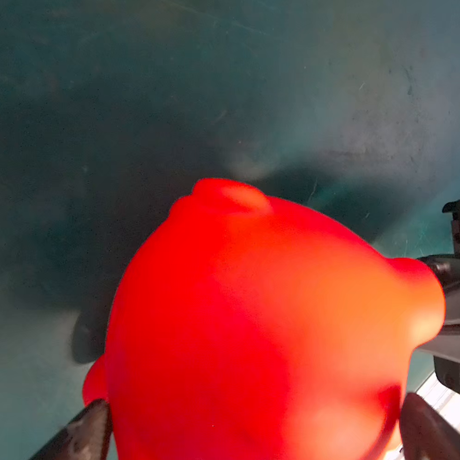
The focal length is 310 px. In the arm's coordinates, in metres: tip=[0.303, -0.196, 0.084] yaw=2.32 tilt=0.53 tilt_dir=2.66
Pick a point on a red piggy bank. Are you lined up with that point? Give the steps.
Red piggy bank: pixel (269, 326)
Going straight down, the gripper lands at: (254, 387)
Error right in the picture ~ 0.000 m
Error up in the picture ~ 0.026 m
Picture right, in the arm's axes = (cos(yaw), sin(yaw)) = (cos(2.32), sin(2.32)) = (-0.681, 0.732)
Picture up, in the arm's axes = (-sin(yaw), cos(yaw)) = (-0.732, -0.681)
Move = error right * picture right + error up * picture up = 0.000 * (-0.681, 0.732) + 0.026 * (-0.732, -0.681) = (-0.019, -0.018) m
Target = tip + move = (0.303, -0.196) + (-0.019, -0.018) = (0.284, -0.214) m
Distance to move = sqrt((-0.019)**2 + (-0.018)**2) = 0.026 m
Lined up (within 0.02 m)? 0.026 >= 0.02, so no
